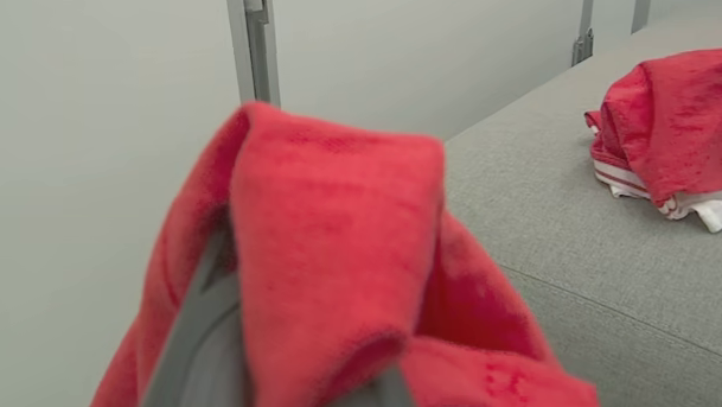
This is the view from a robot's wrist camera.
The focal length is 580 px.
Query: Which sits closer to the camera, the surface at (684,95) or the surface at (333,40), in this frame?
Result: It looks like the surface at (684,95) is nearer.
Query: Please tell me the depth of the surface at (407,96) as seen from the camera. Measure in centimetres.
Result: It's about 101 centimeters away.
Query: What distance separates the surface at (298,23) from the surface at (407,96), in centimetres?
Result: About 30 centimeters.
Query: Report the depth value at the surface at (298,23). Measure in centimetres.
Result: It's 76 centimeters away.
